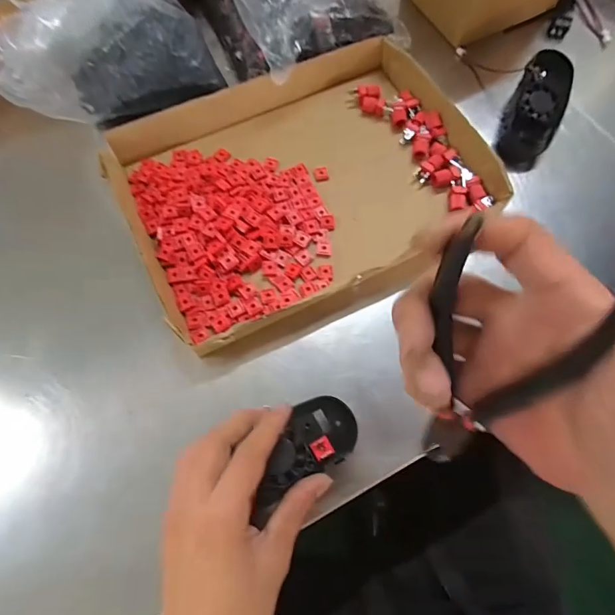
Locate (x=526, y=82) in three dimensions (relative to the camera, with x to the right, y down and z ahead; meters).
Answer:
(0.219, -0.225, 0.395)

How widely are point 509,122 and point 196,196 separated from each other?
314 millimetres

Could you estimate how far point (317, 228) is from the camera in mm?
364

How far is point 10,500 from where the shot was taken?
0.558 metres

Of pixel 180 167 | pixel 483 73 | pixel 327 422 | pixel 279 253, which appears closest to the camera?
pixel 327 422

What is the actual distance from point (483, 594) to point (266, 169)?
495mm

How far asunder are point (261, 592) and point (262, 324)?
0.172 meters

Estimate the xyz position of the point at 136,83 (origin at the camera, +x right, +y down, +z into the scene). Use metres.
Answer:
(-0.170, -0.223, 0.394)

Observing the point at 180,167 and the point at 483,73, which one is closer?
the point at 180,167

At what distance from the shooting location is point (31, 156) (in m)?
0.541

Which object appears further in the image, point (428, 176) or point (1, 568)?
point (1, 568)

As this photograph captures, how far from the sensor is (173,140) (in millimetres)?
405

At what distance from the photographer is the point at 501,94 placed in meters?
0.423

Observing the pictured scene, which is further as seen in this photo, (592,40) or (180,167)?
(592,40)

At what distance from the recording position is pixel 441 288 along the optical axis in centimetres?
15.9

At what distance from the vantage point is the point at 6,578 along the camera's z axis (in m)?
0.544

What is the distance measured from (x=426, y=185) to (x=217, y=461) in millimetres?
306

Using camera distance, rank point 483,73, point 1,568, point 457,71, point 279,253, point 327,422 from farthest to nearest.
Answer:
point 1,568 > point 457,71 > point 483,73 > point 279,253 > point 327,422

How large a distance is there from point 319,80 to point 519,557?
539 mm

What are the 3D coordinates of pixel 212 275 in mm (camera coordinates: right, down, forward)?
(-82, -28, 342)

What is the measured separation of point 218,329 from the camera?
32.7 cm

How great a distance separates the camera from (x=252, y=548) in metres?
0.222

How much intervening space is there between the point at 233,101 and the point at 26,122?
13.09 inches
